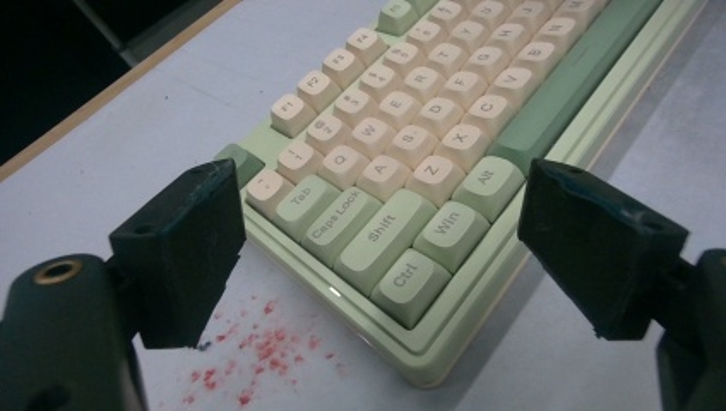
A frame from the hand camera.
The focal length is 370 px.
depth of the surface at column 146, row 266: 7 centimeters
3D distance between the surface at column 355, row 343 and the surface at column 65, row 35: 166 centimeters
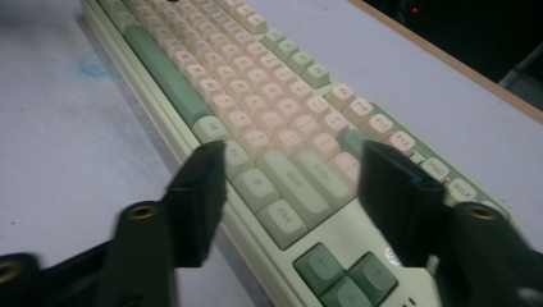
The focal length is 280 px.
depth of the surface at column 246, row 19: 26 centimeters
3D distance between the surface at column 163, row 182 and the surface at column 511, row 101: 46 centimeters
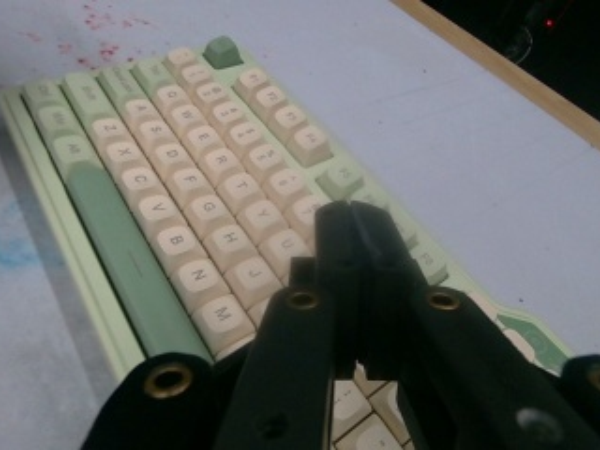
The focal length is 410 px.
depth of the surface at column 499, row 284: 22 centimeters
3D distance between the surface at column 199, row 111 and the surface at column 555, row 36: 184 centimeters
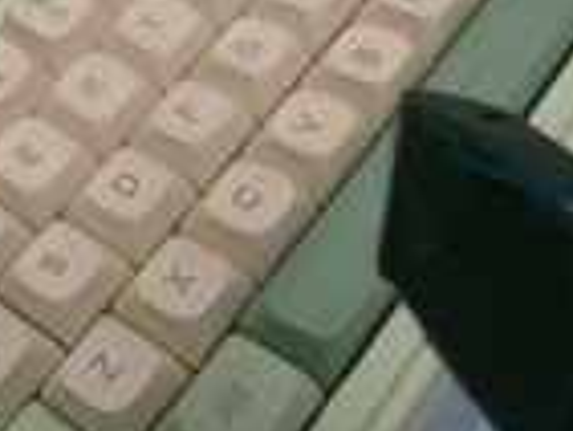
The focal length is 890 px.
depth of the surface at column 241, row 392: 14 centimeters
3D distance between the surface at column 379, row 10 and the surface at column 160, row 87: 4 centimeters
